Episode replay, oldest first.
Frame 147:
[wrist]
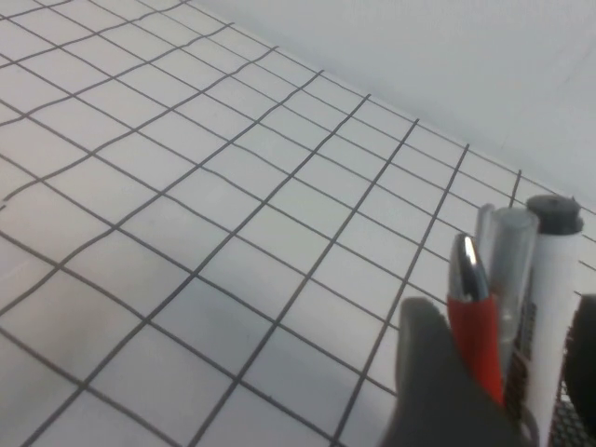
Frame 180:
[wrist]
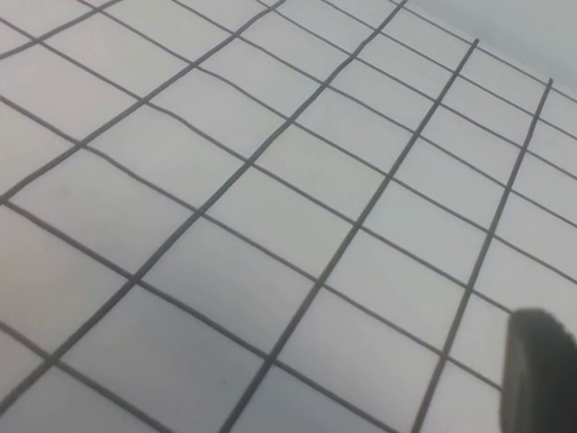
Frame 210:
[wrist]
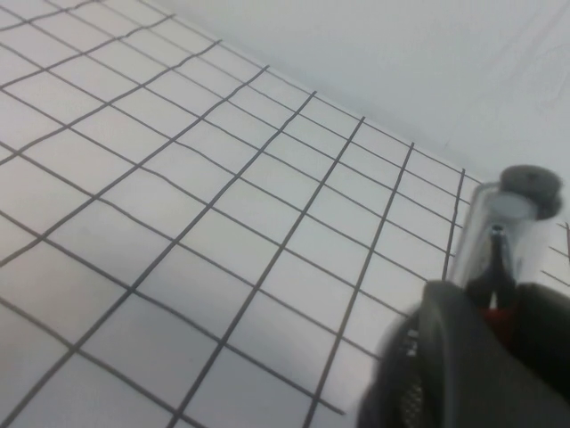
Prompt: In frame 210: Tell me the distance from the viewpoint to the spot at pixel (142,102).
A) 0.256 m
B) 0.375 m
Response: B) 0.375 m

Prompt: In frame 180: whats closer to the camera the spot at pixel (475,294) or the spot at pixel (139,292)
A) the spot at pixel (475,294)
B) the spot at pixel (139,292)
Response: B) the spot at pixel (139,292)

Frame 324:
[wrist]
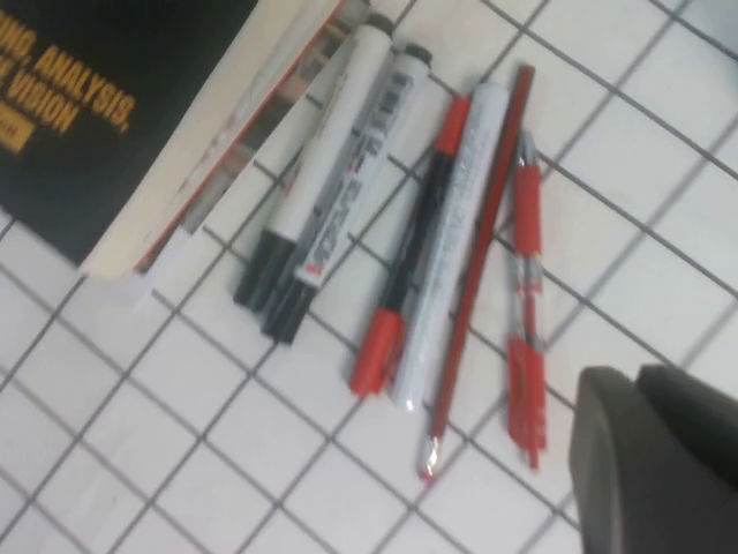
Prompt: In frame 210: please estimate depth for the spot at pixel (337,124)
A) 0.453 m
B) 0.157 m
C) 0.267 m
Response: A) 0.453 m

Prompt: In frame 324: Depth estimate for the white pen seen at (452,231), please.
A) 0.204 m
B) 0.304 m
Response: B) 0.304 m

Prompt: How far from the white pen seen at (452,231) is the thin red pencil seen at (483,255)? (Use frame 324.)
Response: 0.018 m.

